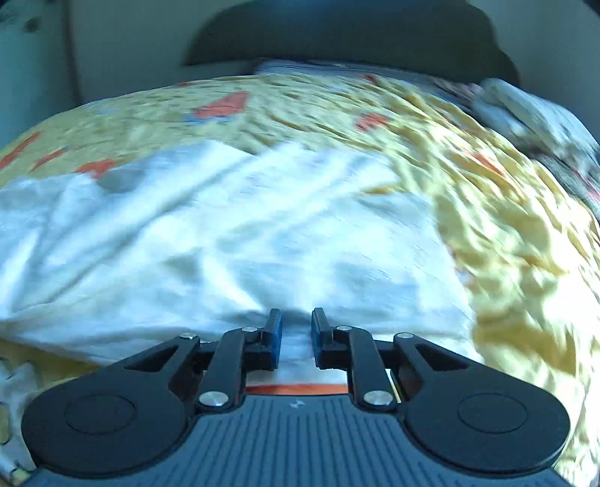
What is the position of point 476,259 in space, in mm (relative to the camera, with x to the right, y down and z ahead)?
(140, 6, 188)

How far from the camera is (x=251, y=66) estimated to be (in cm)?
113.6

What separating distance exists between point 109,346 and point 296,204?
0.169 meters

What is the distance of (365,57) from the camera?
118.1 cm

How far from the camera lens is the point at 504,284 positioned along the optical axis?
0.167 meters

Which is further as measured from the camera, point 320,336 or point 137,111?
point 137,111

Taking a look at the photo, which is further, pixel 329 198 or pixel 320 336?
pixel 329 198

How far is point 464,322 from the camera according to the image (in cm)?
14.7

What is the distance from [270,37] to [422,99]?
3.236 feet

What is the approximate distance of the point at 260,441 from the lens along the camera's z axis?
43mm

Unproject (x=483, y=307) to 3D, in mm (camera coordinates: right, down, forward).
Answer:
(126, 38, 158)

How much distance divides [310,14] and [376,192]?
1343 mm

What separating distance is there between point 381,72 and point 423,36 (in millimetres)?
391

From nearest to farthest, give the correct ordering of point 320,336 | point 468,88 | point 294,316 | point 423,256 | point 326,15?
point 320,336 < point 294,316 < point 423,256 < point 468,88 < point 326,15

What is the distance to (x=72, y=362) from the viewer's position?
11.6 cm

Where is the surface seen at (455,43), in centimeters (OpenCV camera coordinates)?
(91.8, -121.4, 109.4)

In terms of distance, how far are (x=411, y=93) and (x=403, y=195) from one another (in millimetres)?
474

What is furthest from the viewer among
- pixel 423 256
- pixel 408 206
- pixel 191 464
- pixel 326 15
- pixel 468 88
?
pixel 326 15

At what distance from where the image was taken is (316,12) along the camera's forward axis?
3.278 ft

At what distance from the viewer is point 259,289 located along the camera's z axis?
0.516 ft

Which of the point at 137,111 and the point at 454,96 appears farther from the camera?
the point at 454,96

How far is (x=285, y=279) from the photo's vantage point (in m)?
0.167

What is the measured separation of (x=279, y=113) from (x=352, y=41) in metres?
1.148
